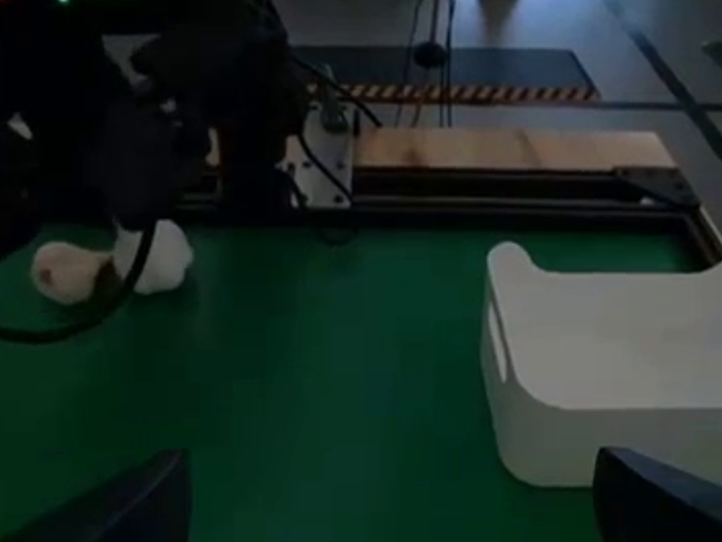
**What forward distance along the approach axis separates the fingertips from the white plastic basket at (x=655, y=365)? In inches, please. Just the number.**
12.8

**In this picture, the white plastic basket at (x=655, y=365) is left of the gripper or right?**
right

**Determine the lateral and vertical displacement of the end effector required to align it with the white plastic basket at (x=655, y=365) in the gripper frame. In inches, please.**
right: 8.1, down: 4.1

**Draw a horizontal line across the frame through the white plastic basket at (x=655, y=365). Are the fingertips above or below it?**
below

